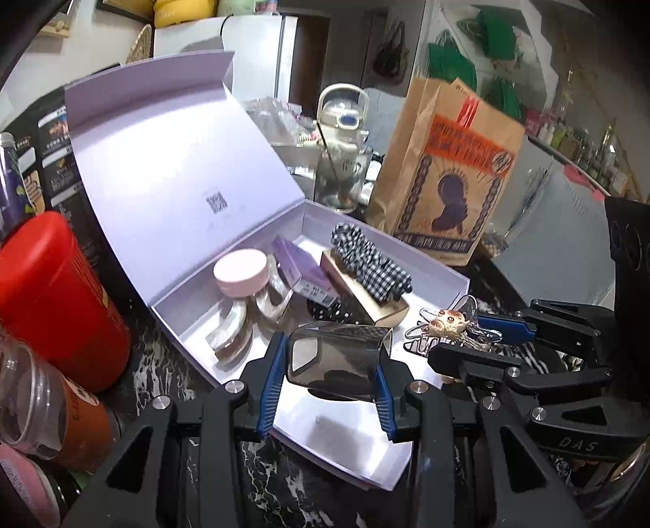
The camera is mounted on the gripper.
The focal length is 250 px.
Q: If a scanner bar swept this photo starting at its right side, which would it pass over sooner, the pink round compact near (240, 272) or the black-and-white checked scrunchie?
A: the black-and-white checked scrunchie
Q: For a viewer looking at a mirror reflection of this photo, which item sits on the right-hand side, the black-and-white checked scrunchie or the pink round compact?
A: the pink round compact
